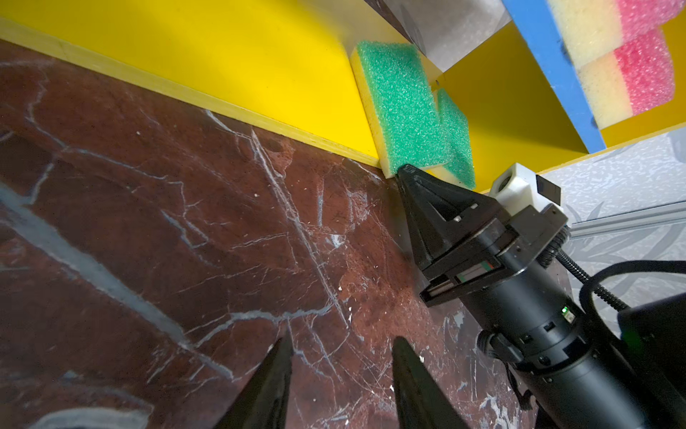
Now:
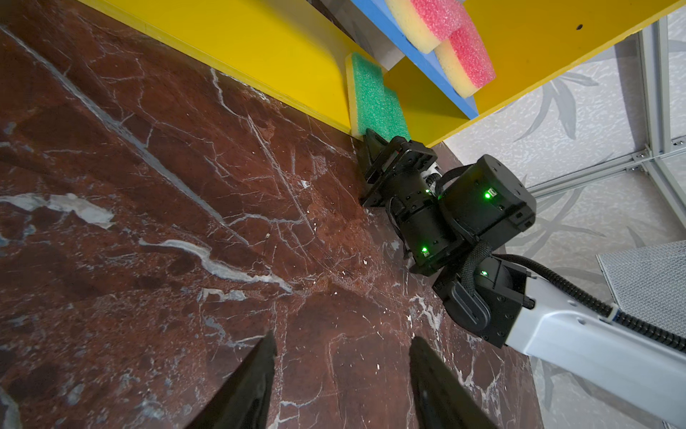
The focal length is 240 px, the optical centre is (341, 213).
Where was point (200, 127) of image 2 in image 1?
[161, 155]
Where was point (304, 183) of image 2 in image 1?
[336, 240]
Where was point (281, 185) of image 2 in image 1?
[299, 247]
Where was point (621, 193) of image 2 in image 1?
out of view
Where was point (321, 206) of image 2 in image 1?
[359, 274]
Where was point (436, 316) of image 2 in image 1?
[512, 423]
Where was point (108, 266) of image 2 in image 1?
out of view
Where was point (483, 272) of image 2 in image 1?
out of view
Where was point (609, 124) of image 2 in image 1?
out of view
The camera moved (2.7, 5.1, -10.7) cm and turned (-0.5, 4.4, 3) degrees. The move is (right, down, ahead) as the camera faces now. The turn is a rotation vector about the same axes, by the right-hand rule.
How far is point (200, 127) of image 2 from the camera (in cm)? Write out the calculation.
In image 1: (161, 155)
Lens distortion: small
With the camera's turn undone = (161, 155) rotated by (0.5, -4.4, -3) degrees = (127, 160)
Shift in x = 127 − 200 = -73 px
Pixels from centre = 127 − 341 = -214 px
Depth = (focal length × move right − pixels from centre × move ahead) / shift = (240 × 2.7 − (-214) × (-10.7)) / (-73) = (648 − 2289.8) / (-73) = -1641.8 / (-73) = 22.5 cm
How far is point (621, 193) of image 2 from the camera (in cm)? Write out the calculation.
In image 1: out of view, so can't triangulate
Estimated depth ≈ 67.1 cm
